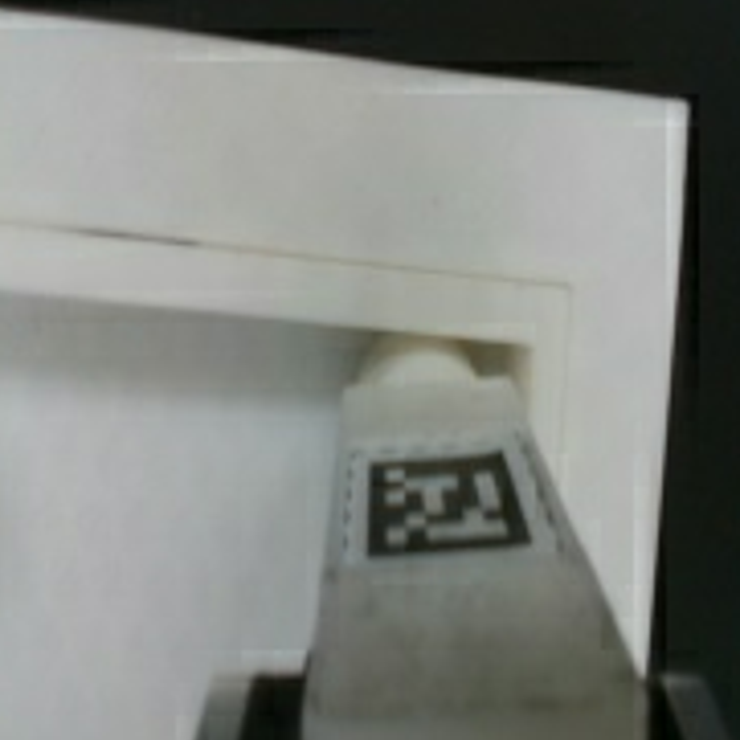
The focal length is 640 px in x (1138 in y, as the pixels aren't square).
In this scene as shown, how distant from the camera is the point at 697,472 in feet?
0.502

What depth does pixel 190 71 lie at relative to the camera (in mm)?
118

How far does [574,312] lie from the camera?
0.122 metres

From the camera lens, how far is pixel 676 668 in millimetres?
158

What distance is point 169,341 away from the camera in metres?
0.149

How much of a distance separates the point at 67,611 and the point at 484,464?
11.2 cm

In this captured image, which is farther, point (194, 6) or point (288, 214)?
point (194, 6)

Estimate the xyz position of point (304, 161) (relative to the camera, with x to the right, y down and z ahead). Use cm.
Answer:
(-1.2, -2.1, 11.9)

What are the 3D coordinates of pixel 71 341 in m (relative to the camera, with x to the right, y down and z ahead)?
(-0.066, -0.004, 0.149)

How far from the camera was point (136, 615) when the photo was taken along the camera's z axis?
15.6 centimetres

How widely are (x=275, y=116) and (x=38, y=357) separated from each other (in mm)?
69

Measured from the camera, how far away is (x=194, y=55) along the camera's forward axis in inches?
4.62

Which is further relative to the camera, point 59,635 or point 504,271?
point 59,635

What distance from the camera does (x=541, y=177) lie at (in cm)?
11.9

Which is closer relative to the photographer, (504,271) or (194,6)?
(504,271)

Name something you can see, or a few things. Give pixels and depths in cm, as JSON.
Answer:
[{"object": "white tray-like panel", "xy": [194, 218], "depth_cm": 12.1}, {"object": "leg", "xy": [414, 361], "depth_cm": 12.7}]

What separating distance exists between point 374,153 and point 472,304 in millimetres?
24
